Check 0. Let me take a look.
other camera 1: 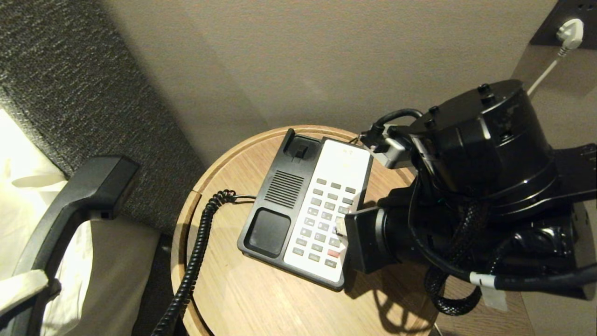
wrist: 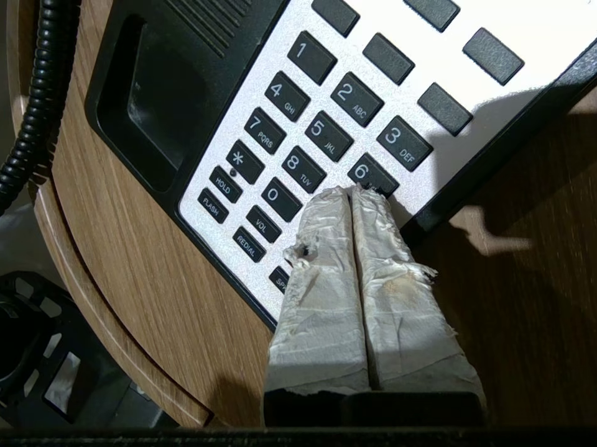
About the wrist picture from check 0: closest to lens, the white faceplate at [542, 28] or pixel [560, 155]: The white faceplate at [542, 28]
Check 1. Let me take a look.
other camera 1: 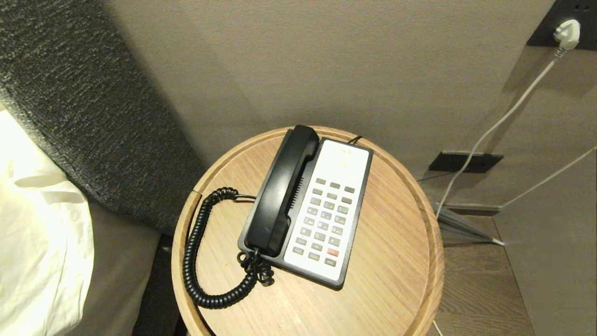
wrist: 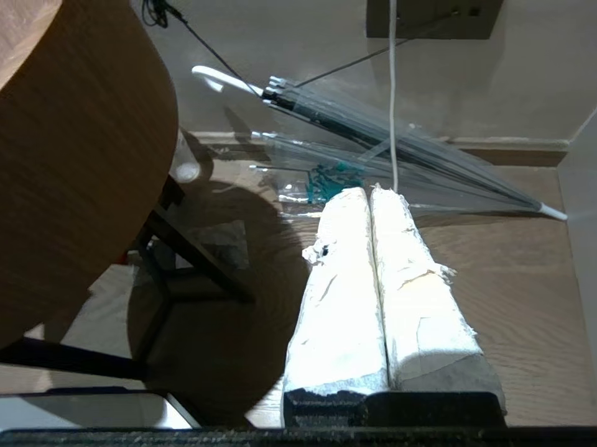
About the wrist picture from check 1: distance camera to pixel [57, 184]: 0.260 meters
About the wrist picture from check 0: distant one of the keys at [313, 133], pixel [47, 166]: Pixel [47, 166]
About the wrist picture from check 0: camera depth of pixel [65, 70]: 0.231 meters
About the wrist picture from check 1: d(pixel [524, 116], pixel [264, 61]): 0.466 meters
